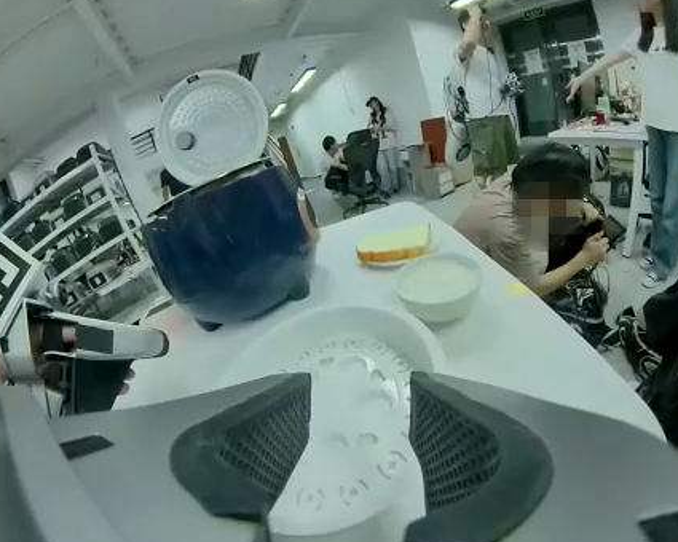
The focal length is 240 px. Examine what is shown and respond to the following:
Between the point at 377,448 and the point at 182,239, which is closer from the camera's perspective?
the point at 377,448

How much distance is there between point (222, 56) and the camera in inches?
86.84

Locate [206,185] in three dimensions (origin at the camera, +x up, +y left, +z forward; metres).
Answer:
(0.111, 0.178, 0.291)

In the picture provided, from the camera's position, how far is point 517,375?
16.4 cm

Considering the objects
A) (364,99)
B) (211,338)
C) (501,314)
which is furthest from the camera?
(364,99)

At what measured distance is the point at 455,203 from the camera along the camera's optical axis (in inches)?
98.70

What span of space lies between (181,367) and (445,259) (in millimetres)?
428

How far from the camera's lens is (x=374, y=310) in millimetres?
250

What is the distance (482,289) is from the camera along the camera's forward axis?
263 millimetres

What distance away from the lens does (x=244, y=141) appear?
483mm

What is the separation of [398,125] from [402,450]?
3907 millimetres

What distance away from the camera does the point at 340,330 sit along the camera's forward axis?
28.0cm

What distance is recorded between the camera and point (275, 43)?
2.369 m

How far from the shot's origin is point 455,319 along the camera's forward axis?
0.242 m

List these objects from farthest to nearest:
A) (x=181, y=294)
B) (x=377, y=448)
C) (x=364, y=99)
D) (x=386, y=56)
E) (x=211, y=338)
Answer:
(x=364, y=99), (x=386, y=56), (x=211, y=338), (x=181, y=294), (x=377, y=448)

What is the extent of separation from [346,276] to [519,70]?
17.332 ft

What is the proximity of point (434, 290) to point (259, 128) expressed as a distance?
492mm

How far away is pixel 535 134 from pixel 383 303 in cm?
522.4

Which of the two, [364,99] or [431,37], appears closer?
[431,37]

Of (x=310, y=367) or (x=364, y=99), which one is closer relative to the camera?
(x=310, y=367)

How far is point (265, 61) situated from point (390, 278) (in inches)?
188.45

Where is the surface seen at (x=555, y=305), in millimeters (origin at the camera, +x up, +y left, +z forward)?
(-169, -946, 822)

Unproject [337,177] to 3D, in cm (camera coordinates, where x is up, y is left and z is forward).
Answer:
(122.4, 3.3, 302.4)
